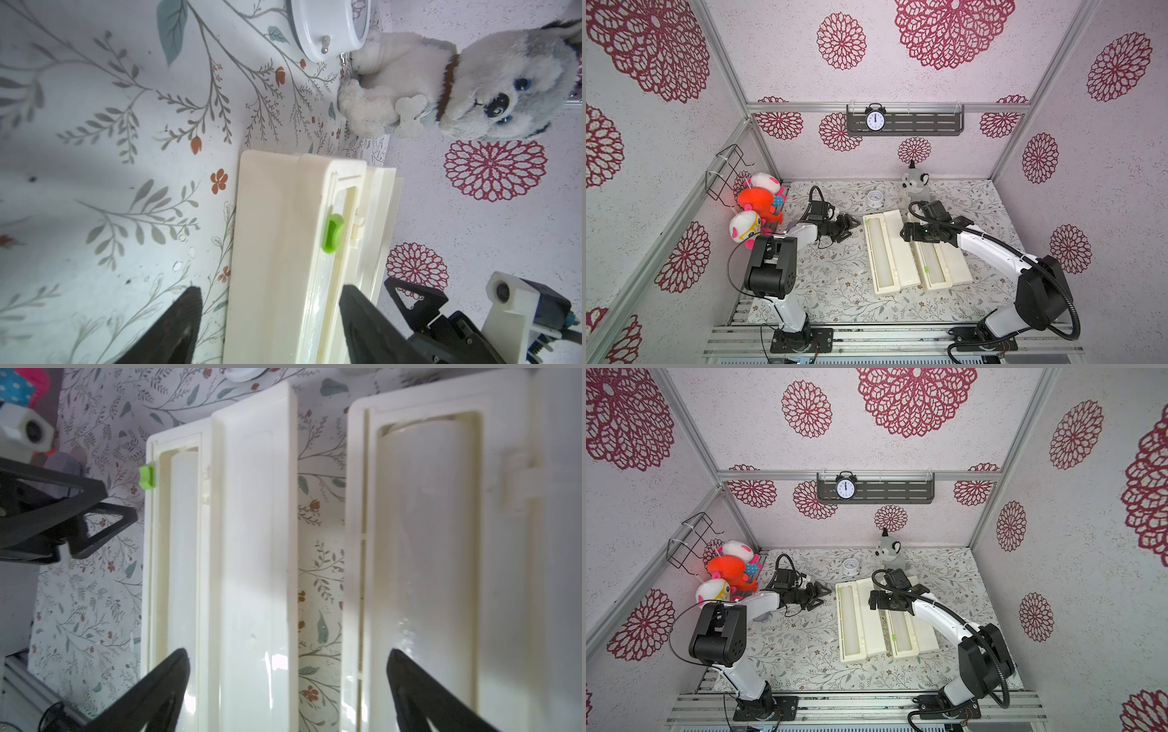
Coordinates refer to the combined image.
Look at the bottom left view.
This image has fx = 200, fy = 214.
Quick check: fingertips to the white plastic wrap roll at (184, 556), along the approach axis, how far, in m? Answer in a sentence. Along the gripper's pointing direction, the white plastic wrap roll at (184, 556) lies ahead of the fingertips by 0.108 m.
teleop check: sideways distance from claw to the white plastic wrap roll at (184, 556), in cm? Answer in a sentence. With respect to the gripper tips, the lateral displacement of the white plastic wrap roll at (184, 556) is 10.2 cm left.
